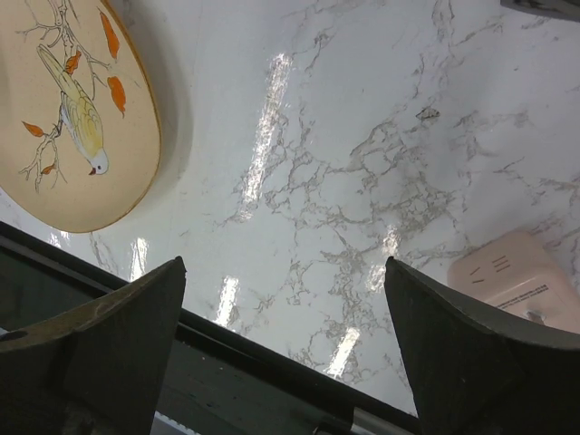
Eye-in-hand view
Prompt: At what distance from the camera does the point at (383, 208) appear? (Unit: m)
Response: 0.242 m.

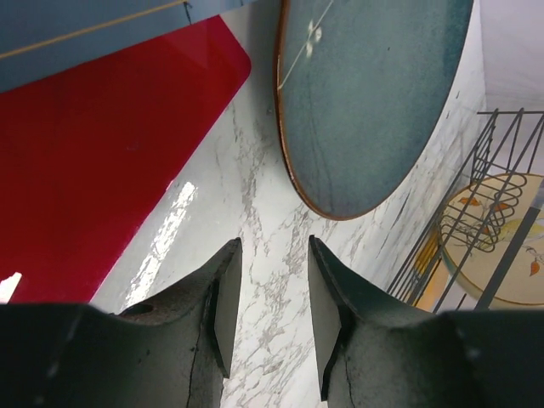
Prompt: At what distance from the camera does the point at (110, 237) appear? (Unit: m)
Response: 0.137 m.

